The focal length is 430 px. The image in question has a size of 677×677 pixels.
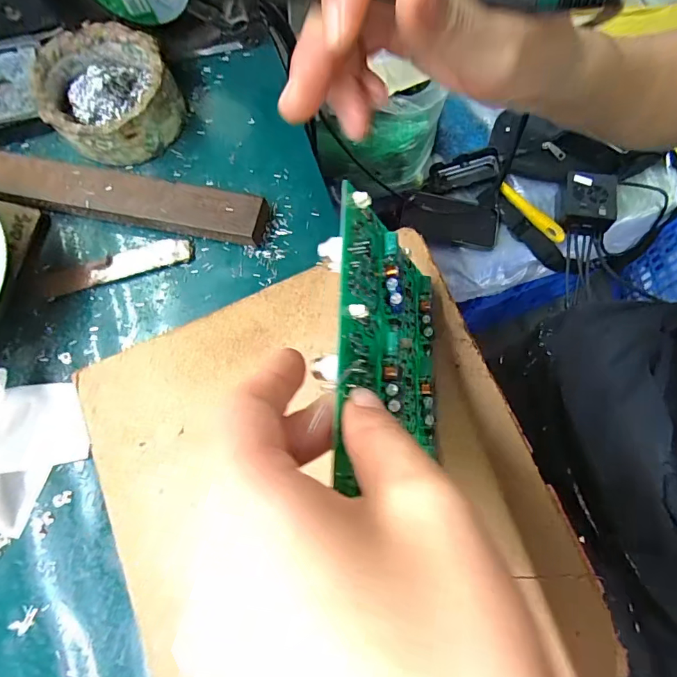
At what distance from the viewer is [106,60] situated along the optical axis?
33.2cm

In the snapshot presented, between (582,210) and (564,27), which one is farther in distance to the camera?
(582,210)

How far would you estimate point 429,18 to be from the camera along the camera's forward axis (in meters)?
0.126

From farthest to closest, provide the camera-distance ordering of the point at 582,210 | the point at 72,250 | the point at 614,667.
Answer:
the point at 582,210, the point at 72,250, the point at 614,667

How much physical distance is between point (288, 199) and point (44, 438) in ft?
0.666

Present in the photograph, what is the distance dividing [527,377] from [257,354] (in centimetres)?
30.2

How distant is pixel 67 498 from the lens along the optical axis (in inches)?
10.41

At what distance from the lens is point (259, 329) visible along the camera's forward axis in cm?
25.8

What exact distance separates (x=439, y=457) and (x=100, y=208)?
0.850 feet

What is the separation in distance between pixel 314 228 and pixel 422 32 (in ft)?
0.544

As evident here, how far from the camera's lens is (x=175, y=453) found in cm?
24.4

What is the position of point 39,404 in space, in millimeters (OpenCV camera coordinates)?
(-171, 38, 275)

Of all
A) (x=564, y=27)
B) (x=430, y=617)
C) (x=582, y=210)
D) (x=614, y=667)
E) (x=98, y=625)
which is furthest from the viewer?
(x=582, y=210)

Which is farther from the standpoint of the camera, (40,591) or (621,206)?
(621,206)

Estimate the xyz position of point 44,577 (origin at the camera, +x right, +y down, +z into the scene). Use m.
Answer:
(-0.155, 0.128, 0.254)

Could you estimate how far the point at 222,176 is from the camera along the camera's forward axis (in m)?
0.311

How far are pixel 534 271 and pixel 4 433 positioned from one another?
0.660 meters

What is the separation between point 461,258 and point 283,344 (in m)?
0.467

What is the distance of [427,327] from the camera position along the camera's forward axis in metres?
0.225

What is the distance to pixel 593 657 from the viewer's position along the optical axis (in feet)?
0.642

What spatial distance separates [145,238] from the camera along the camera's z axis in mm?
303

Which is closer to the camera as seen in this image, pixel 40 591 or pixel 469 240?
pixel 40 591

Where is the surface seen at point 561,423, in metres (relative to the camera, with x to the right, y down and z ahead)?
(0.221, 0.084, 0.407)
